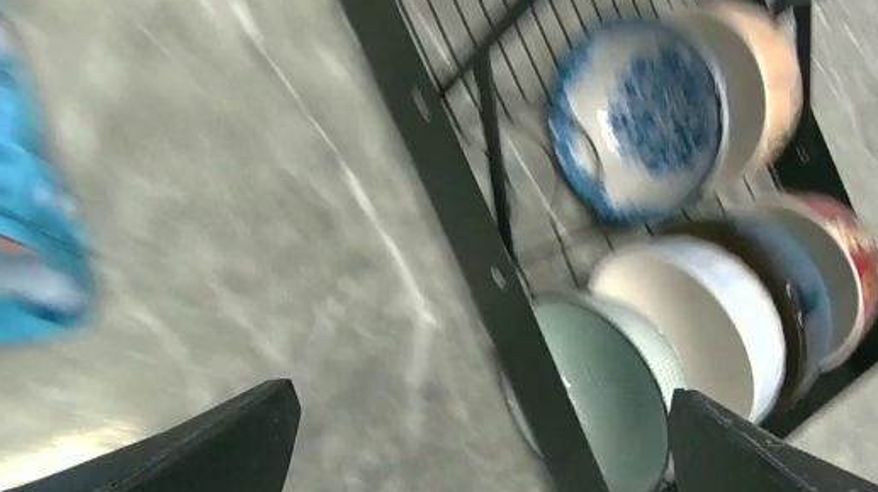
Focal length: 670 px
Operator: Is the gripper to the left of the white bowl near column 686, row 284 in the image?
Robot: Yes
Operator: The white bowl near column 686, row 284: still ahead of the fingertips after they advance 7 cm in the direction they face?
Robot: Yes
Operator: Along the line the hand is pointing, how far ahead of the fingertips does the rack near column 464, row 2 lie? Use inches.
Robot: Roughly 13.7 in
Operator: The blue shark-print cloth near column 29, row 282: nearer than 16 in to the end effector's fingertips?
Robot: Yes
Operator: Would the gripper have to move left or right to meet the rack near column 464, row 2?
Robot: Left
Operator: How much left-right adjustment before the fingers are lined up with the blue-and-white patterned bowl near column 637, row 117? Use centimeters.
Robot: 8.4 cm to the right
